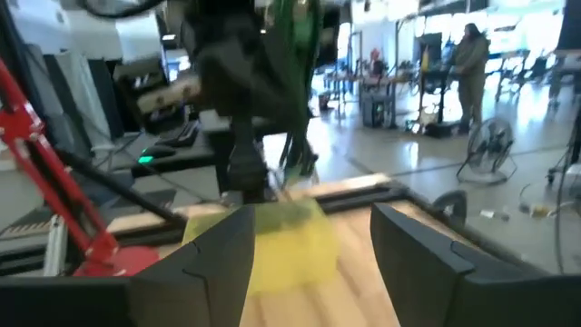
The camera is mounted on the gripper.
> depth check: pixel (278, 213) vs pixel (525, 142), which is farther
Pixel (525, 142).
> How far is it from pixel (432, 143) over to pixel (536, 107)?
1.85 m.
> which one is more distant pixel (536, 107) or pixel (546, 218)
Pixel (536, 107).
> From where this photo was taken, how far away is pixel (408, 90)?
4.71 m.
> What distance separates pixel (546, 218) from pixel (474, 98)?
2.09 m.
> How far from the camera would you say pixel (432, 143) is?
3.91 m.
